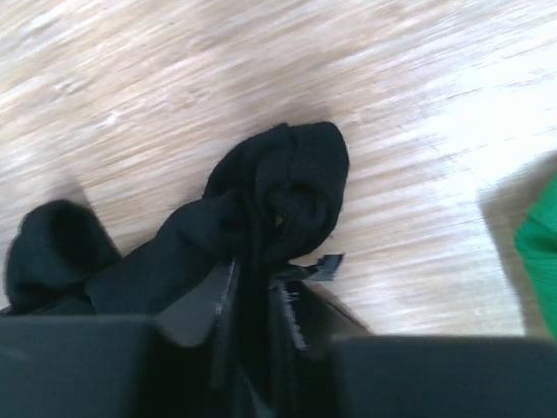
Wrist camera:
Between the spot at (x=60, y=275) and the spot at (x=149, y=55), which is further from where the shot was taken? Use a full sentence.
Between the spot at (x=149, y=55) and the spot at (x=60, y=275), the one lying at greater depth is the spot at (x=60, y=275).

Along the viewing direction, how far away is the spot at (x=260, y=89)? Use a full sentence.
The estimated depth of the spot at (x=260, y=89) from the camera is 5.2 in.

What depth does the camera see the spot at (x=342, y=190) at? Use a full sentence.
In camera coordinates, the spot at (x=342, y=190) has a depth of 5.3 in.

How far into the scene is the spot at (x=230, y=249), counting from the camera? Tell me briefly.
The depth of the spot at (x=230, y=249) is 5.2 in.

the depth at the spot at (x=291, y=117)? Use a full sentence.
The distance from the camera to the spot at (x=291, y=117) is 5.2 in.

